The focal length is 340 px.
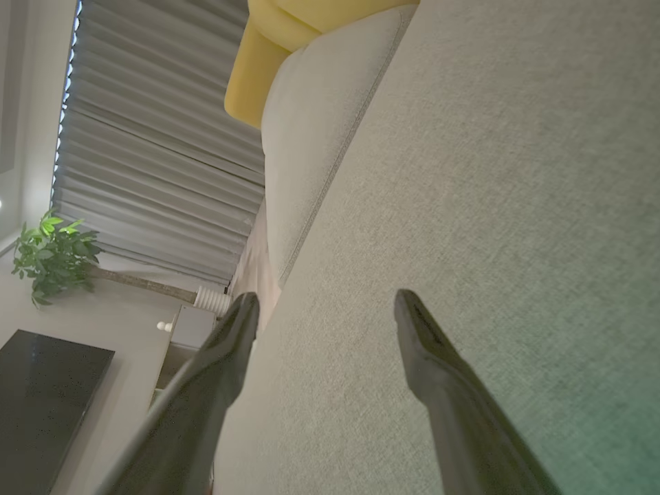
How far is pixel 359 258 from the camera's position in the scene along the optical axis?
0.254 metres

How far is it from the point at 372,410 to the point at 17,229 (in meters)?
4.750

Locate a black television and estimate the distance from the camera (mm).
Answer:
(12, 405), 1991 mm

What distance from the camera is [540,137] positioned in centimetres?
15.2

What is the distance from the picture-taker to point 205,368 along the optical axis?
76 mm

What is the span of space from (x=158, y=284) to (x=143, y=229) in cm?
83.5

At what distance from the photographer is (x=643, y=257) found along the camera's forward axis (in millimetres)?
103

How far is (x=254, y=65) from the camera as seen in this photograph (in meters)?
2.593

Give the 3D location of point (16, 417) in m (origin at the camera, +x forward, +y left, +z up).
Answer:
(1.942, 1.988, -1.073)

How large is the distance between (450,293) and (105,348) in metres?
3.432

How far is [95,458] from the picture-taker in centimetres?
204.5

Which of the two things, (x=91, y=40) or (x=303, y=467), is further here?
(x=91, y=40)

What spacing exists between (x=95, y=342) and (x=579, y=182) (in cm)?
353.6

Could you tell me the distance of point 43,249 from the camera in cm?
287.9

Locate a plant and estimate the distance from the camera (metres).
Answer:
(51, 258), 2.924 metres

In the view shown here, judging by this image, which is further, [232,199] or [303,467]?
[232,199]

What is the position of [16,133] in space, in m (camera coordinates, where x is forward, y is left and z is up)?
(3.115, 2.965, 1.091)

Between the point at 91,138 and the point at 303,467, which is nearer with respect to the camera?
the point at 303,467

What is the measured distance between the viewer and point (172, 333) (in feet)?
9.284
